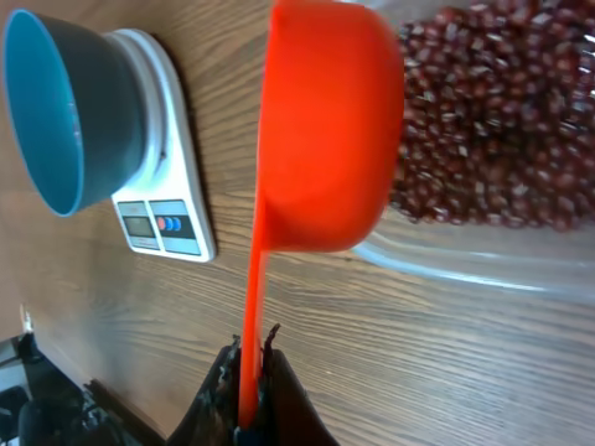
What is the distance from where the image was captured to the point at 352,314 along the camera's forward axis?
286 millimetres

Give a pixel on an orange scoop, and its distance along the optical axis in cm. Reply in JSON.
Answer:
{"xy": [327, 124], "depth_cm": 8.8}

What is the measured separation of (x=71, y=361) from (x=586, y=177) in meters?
0.928

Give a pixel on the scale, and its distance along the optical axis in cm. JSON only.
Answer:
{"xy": [167, 211], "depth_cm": 37.4}

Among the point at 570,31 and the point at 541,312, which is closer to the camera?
the point at 570,31

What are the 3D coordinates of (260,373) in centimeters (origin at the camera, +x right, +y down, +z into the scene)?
(-0.7, 2.9, 7.8)

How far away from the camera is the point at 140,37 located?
1.085 ft

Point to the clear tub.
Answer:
(489, 265)

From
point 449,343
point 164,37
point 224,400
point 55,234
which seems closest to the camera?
point 224,400

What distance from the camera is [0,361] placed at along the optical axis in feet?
10.736

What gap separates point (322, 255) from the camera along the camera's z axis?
0.291 metres

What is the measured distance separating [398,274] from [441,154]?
0.310 feet

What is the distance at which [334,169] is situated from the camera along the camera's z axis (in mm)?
89

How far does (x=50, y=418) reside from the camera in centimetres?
197.4

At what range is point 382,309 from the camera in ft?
0.883

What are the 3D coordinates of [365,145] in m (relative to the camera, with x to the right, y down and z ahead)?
(0.015, -0.017, 0.090)

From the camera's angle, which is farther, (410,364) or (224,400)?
(410,364)

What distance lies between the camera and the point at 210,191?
358mm

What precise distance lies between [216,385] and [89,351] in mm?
762

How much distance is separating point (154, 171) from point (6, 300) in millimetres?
910
